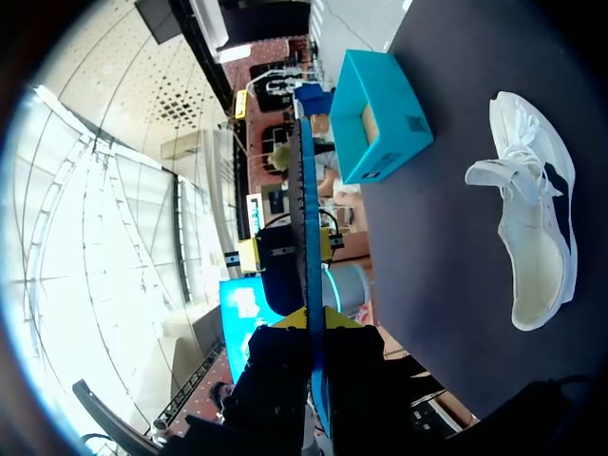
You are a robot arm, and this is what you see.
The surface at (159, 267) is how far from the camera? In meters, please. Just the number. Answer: 3.882
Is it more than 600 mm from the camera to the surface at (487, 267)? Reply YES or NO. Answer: NO
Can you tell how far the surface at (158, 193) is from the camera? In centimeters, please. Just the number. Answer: 424.4
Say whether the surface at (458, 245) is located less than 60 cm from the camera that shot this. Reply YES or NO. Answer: YES
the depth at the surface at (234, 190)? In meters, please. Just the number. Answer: 6.448
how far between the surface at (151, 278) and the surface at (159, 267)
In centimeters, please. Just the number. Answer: 41.9
